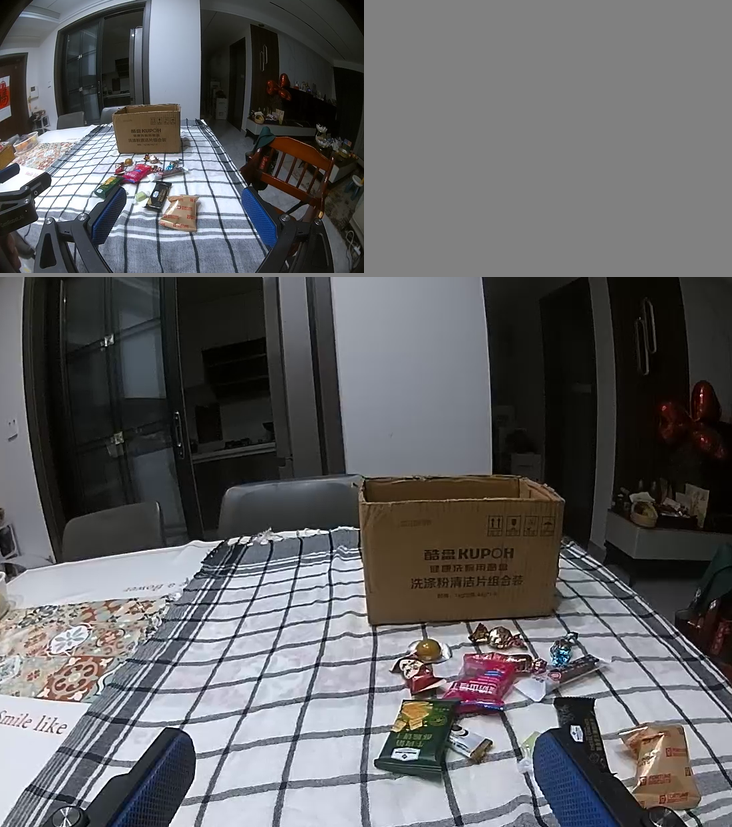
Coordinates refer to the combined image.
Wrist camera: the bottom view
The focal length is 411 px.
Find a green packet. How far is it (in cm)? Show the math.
Location: (416, 737)
Endpoints: (390, 732), (448, 743)
Size in pixels = √((448 - 390)² + (743 - 732)²) = 59 px
Physical size ≈ 4.6 cm
Distance = focal length × physical size / size in pixels = 411 × 4.6 / 59 = 32.0 cm
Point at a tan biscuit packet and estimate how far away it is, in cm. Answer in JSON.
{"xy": [660, 765], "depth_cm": 22.4}
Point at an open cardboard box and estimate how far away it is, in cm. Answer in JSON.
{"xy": [460, 555], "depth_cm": 44.6}
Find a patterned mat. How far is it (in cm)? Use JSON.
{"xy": [49, 648], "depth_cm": 50.6}
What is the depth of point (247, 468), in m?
3.426
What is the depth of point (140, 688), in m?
0.408
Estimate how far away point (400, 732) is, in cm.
31.6
